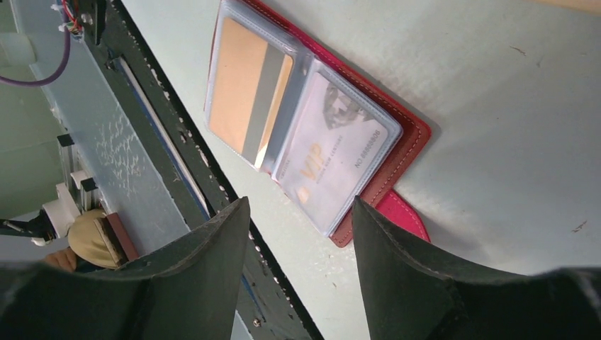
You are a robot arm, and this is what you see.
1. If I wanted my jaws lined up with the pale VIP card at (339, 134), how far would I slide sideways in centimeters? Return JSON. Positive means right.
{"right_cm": 2.1}
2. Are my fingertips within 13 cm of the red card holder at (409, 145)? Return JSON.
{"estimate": true}
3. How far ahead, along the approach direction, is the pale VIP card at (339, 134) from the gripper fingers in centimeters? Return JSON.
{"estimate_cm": 3.7}
